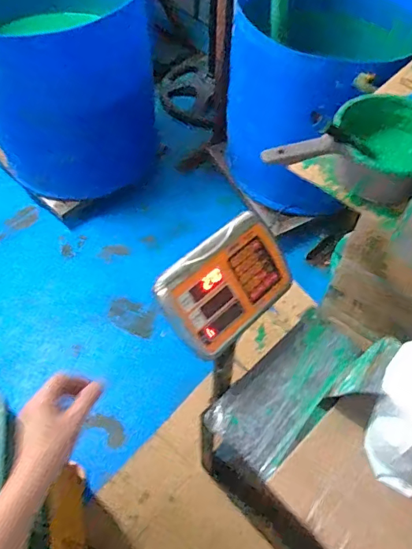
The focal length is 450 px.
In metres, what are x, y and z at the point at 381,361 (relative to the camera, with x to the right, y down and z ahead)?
(0.270, 0.133, 0.681)

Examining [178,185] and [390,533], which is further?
[178,185]

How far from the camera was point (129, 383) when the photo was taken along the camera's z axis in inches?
52.55

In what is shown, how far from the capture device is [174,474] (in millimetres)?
1189

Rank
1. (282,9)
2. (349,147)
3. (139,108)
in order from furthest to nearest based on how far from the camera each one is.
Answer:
(139,108) > (282,9) > (349,147)

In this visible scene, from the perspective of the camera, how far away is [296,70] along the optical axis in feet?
4.068

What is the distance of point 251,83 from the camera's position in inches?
54.48

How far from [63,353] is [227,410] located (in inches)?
31.20

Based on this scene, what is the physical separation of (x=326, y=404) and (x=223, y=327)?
0.228 metres

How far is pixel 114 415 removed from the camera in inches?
50.75

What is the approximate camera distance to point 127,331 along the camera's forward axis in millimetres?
1421

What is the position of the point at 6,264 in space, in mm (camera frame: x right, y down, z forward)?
(-674, -35, 1567)

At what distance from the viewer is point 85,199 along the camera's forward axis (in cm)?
170.4

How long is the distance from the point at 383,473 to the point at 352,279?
1.522ft

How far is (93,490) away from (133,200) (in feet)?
3.422

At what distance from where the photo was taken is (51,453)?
47.6 centimetres

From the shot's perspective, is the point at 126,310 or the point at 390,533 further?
the point at 126,310

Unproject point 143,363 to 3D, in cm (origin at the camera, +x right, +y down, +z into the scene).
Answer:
(-18.7, 26.9, 138.9)

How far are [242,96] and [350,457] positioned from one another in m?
1.123

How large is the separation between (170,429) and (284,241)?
2.429ft

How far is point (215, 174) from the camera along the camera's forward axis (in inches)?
70.80

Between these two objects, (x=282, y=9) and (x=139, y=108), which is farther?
(x=139, y=108)

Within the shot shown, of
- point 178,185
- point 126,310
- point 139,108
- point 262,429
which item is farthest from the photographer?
point 178,185
